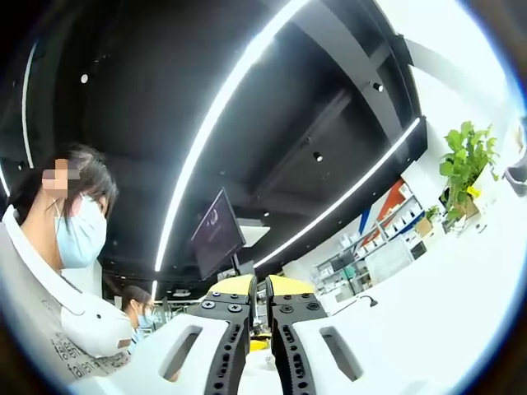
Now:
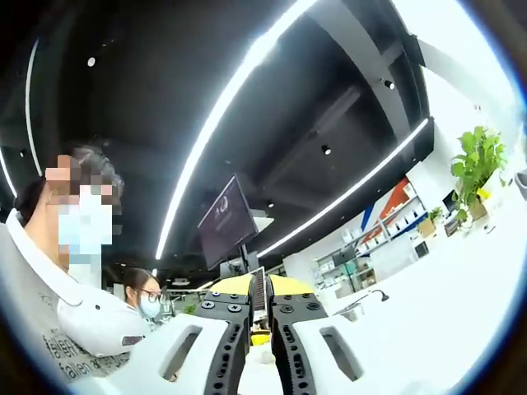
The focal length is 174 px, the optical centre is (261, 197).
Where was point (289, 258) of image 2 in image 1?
[288, 266]
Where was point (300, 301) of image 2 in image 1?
on the gripper
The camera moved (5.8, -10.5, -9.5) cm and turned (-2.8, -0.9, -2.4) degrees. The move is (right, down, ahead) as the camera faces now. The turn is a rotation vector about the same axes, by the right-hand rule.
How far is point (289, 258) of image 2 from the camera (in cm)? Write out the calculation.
Match in image 1: (288, 266)
Lens distortion: small
With the camera's turn undone = (288, 266) rotated by (2.8, 0.9, 2.4) degrees = (288, 258)
Parallax in x = 288 - 289 = -1 px, too small to triangulate
Depth ≈ 614.0 cm
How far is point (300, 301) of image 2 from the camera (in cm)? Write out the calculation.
Match in image 1: it moves with the camera, so can't triangulate
Depth ≈ 7.5 cm
